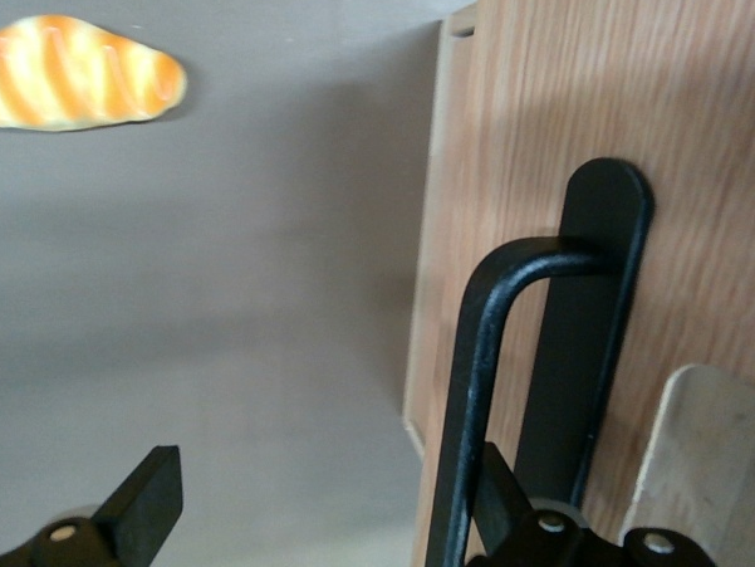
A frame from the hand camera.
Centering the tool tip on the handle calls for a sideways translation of 4.5 cm right.
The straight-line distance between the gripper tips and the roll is 25.6 cm.
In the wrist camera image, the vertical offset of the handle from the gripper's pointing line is 2.9 cm up.
